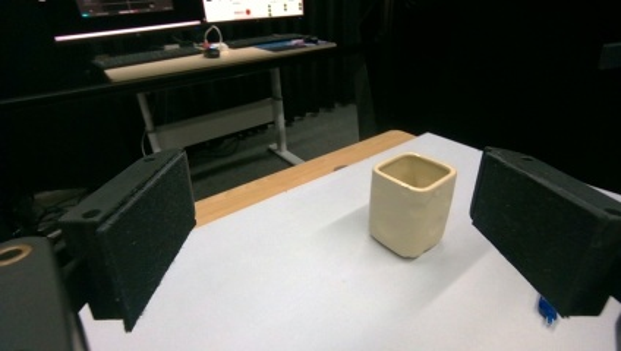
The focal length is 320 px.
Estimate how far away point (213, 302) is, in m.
0.366
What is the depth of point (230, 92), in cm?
217.8
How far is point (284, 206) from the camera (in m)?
0.527
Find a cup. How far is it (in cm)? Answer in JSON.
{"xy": [409, 202], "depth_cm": 36.0}
